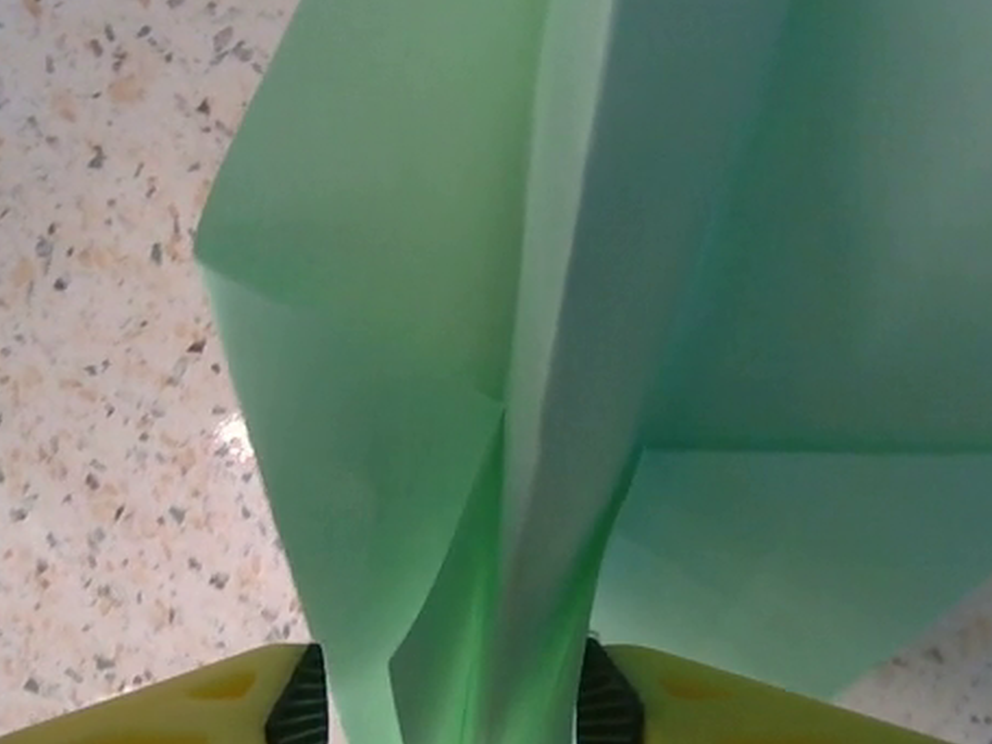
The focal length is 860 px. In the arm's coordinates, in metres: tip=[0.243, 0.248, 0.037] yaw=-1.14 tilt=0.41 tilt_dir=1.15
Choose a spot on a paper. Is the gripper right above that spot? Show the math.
Paper: at (666, 229)
Going straight down, the gripper lands at: (470, 654)
Gap right in the image ≈ 0.021 m
Gap up in the image ≈ 0.050 m
Image right, in the arm's axes = (cos(yaw), sin(yaw)) = (cos(-1.14), sin(-1.14)) = (0.418, -0.909)
Image up, in the arm's axes = (-sin(yaw), cos(yaw)) = (0.909, 0.418)
Move = gap right * image right + gap up * image up = 0.021 * (0.418, -0.909) + 0.050 * (0.909, 0.418) = (0.054, 0.002) m
Target = tip + move = (0.243, 0.248) + (0.054, 0.002) = (0.297, 0.250) m
Distance to move = sqrt(0.054^2 + 0.002^2) = 0.054 m
Lined up (within 0.02 m)? 0.054 >= 0.02, so no
